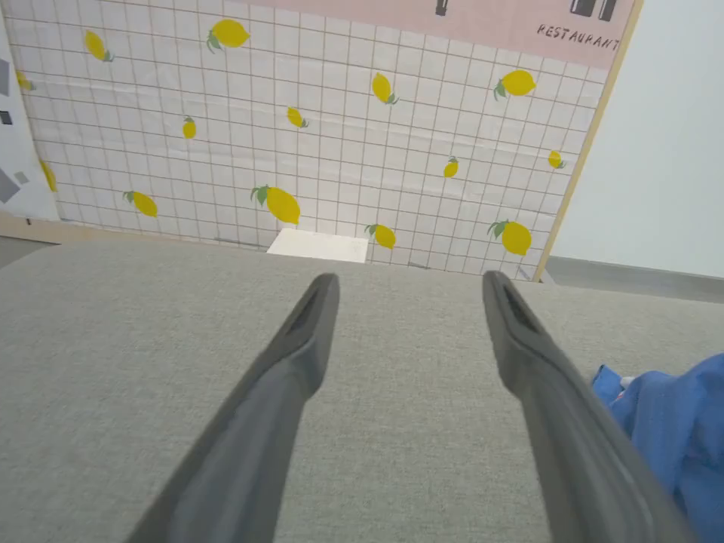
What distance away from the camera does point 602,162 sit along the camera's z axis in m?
0.974

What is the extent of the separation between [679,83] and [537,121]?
0.483 metres

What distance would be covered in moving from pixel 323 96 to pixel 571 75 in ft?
1.730

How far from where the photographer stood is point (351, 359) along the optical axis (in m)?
0.287

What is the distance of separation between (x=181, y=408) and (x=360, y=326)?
14.2cm

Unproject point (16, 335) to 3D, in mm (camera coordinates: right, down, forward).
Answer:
(-262, 48, 294)

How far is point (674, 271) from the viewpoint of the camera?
1.137 meters

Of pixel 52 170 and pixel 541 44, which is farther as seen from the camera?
pixel 52 170

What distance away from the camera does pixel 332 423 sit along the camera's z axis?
0.240 meters

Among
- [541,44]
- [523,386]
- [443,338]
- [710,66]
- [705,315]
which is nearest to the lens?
[523,386]

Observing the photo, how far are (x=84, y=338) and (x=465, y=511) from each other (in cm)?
29.0

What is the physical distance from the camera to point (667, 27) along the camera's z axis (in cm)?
78.7

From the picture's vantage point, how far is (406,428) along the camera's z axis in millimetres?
239

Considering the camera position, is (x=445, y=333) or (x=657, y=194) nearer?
(x=445, y=333)

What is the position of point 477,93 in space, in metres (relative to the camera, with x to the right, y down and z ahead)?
(0.244, -0.381, 0.750)

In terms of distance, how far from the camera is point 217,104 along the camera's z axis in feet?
2.656

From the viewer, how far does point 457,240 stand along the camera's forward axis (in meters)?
0.934

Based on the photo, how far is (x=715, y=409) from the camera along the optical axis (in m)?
0.175

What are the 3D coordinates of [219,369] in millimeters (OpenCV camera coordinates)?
(-100, 69, 271)

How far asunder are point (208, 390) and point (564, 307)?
0.352 meters

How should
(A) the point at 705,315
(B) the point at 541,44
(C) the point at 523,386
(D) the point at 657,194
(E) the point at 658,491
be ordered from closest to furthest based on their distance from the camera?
(E) the point at 658,491
(C) the point at 523,386
(A) the point at 705,315
(B) the point at 541,44
(D) the point at 657,194

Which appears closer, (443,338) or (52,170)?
(443,338)

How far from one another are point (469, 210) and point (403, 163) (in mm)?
205
